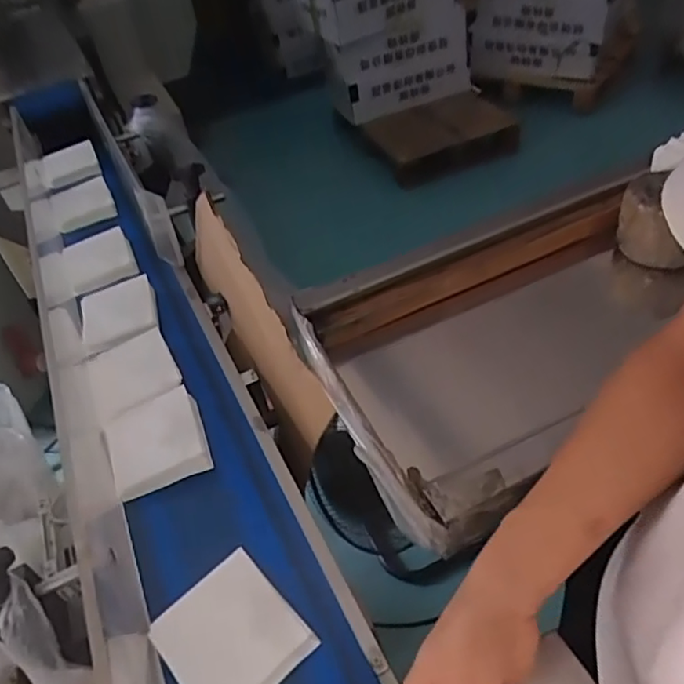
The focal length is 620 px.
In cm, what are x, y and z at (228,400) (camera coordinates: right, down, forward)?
(-12.6, 6.5, 69.0)

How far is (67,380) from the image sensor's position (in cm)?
68.6

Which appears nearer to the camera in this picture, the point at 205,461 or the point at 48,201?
the point at 205,461

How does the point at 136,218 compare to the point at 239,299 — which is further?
the point at 136,218

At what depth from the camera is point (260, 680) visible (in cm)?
45.8

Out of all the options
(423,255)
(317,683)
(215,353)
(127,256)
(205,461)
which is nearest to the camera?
(317,683)

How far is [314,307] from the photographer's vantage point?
25.35 inches

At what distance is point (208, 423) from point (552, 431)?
350 mm

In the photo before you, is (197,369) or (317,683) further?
(197,369)

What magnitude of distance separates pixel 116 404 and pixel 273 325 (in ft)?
0.643

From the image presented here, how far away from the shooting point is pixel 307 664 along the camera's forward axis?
47.0 cm

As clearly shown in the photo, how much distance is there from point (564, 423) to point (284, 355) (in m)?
0.300

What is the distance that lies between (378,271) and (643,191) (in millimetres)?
299

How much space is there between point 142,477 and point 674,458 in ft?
1.494

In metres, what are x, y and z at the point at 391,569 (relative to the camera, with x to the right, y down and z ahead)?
(0.105, 0.488, 1.336)

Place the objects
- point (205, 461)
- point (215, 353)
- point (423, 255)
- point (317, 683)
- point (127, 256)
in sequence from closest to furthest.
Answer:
point (317, 683), point (205, 461), point (423, 255), point (215, 353), point (127, 256)

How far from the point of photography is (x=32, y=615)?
1.539 feet

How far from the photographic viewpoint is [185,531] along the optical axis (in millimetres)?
573

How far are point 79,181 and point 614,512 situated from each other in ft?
3.465

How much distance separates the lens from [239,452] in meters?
0.635

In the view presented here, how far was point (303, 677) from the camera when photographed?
466 millimetres

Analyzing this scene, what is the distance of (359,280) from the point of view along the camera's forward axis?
66.6cm

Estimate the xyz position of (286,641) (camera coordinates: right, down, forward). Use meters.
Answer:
(-0.042, 0.227, 0.471)
